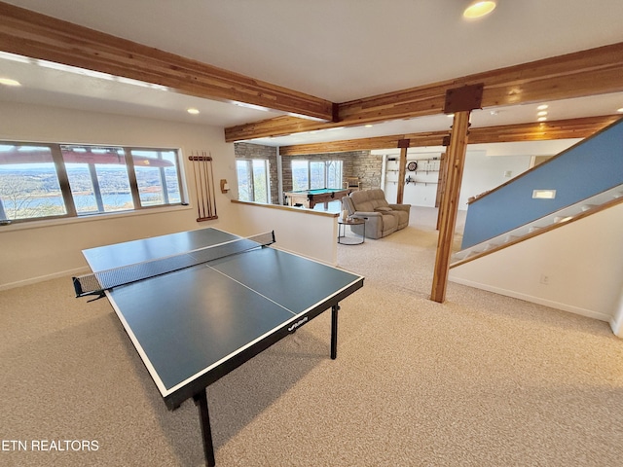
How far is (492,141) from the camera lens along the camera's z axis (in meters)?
5.48

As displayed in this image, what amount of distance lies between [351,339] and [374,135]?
6007mm

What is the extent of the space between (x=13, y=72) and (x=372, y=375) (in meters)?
4.24

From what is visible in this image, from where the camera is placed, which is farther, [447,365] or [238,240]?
[238,240]

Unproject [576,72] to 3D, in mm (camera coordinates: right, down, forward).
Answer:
(2269, -1378, 2010)

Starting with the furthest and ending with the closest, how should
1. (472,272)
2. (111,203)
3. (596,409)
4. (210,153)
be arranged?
(210,153) > (111,203) > (472,272) > (596,409)

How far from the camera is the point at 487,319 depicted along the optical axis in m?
2.64

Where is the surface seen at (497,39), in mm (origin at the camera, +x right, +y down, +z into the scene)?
(1409, -1468, 1776)

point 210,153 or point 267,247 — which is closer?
point 267,247

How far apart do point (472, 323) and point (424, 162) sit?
8965 mm

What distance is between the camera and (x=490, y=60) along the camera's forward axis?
2117 millimetres

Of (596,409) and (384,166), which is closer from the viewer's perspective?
(596,409)

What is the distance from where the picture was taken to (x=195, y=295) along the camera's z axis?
5.46 feet

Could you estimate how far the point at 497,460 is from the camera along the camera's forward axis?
4.45ft

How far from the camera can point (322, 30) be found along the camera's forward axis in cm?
165

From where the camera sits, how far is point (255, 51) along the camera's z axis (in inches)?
76.5

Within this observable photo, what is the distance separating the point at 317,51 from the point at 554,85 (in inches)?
83.8

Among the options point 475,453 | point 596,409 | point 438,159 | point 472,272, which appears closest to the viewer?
point 475,453

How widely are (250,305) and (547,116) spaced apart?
605 centimetres

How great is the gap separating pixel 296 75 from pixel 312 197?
206 inches

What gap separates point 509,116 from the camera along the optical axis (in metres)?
4.23

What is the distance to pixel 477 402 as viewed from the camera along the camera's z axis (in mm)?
1704

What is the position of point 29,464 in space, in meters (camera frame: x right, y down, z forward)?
(-1.62, 1.33, 1.35)
